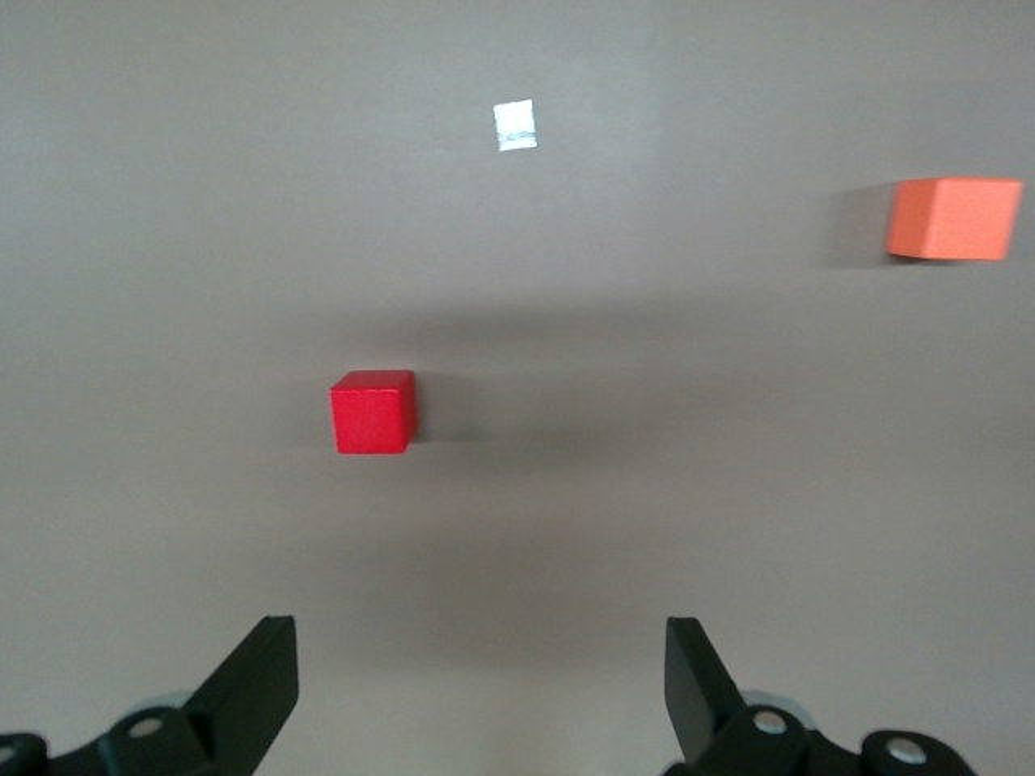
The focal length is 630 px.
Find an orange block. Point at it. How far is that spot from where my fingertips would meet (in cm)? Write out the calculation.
Where the fingertips would meet: at (483, 632), depth ~ 16.4 cm
Orange block: at (954, 219), depth ~ 38.7 cm
Ahead = object depth - fingertip depth = 38.7 - 16.4 = 22.3 cm
Right of the fingertips ~ 28.0 cm
Down from the fingertips ~ -17.2 cm
Straight-line distance = sqrt(ahead**2 + right**2 + down**2) = sqrt(22.3**2 + 28.0**2 + (-17.2)**2) = 39.7 cm
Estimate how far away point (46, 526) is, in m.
0.51
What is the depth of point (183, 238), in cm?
44.3
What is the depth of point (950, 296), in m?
0.45
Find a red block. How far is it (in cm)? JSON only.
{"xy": [372, 403], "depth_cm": 42.4}
